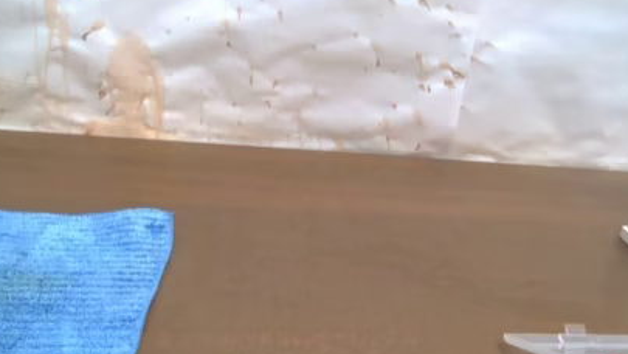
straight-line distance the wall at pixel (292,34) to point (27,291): 377 mm.
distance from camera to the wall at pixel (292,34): 577 mm.
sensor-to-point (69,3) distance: 538 mm.
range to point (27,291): 346 mm.
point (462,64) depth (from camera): 612 mm.
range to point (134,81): 579 mm.
